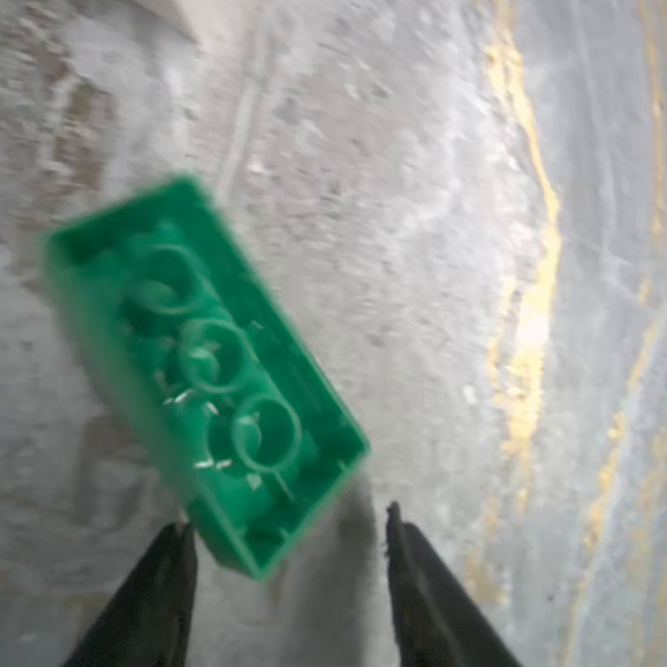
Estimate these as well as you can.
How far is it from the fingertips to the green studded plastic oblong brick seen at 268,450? Approximately 24 millimetres.
